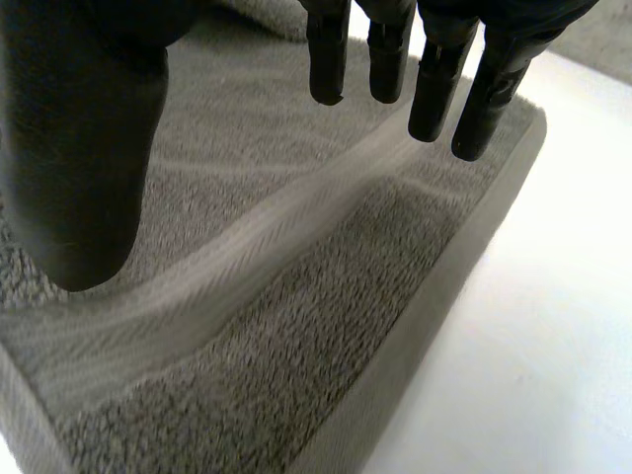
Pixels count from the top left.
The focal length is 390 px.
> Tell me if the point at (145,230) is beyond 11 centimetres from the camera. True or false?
true
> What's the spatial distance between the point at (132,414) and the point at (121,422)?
0.4 centimetres
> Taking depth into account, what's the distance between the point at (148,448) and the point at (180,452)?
0.9 centimetres
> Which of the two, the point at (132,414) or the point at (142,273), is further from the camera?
the point at (142,273)
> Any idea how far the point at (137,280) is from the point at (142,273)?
0.4 centimetres
